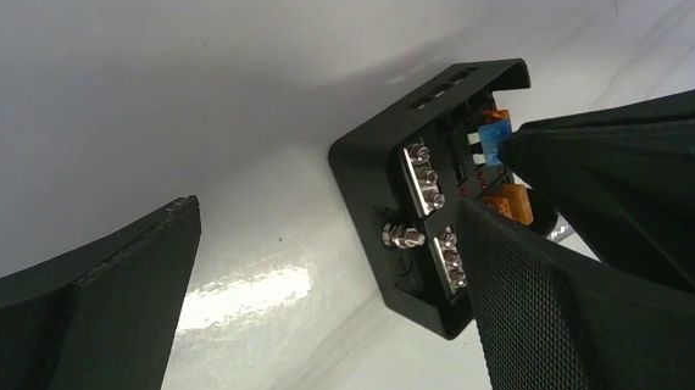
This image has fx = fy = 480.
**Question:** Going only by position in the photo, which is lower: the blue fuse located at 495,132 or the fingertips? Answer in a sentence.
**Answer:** In the photo, the fingertips appear lower than the blue fuse located at 495,132.

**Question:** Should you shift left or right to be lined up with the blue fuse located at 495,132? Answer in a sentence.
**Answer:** To grasp the blue fuse located at 495,132, the jaws have to slide right.

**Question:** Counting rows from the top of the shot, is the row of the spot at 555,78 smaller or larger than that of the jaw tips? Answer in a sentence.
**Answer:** The row number is smaller for the spot at 555,78.

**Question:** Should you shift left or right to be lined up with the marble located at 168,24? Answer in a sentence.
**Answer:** To grasp the marble located at 168,24, the jaws have to slide left.

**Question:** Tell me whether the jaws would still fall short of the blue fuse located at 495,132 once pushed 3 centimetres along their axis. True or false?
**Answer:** true

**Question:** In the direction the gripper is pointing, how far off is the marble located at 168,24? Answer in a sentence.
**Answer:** The forward offset of the marble located at 168,24 from the gripper's fingertips along the approach axis is 0.038 metres.

